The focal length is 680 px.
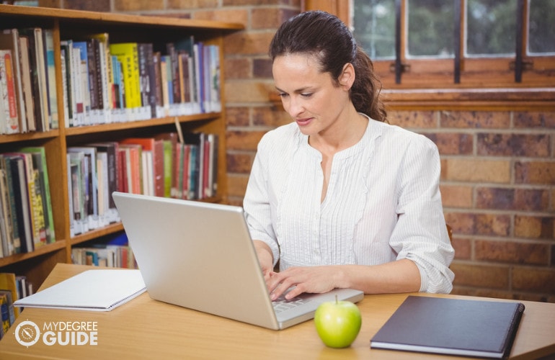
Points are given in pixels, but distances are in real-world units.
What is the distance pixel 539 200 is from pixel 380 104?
95cm

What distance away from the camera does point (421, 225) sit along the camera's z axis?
1634 mm

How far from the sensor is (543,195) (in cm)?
255

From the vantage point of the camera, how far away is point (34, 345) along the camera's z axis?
1269 mm

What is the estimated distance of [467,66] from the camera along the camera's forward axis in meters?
2.71

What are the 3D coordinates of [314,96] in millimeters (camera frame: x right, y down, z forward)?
(92, -209, 1702)

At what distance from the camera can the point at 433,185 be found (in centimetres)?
168

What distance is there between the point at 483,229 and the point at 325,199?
1.11 meters

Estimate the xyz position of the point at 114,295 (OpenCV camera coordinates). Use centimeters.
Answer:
(-35, 25, 147)

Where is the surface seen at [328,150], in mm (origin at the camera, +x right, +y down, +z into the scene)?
(137, -80, 1838)

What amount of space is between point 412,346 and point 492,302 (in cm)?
30

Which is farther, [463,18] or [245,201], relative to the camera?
[463,18]

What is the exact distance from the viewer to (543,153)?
2523 millimetres

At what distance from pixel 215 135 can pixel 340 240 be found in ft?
4.62

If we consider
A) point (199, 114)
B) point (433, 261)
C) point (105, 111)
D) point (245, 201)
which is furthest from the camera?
point (199, 114)

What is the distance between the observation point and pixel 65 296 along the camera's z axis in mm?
1479

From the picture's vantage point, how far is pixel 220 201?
310cm

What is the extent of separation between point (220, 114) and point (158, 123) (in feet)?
1.37

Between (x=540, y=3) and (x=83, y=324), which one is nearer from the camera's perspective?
(x=83, y=324)

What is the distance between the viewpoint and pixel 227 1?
9.68 feet

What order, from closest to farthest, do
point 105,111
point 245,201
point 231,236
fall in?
point 231,236
point 245,201
point 105,111

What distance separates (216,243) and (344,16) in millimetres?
1900

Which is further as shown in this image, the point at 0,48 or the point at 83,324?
the point at 0,48
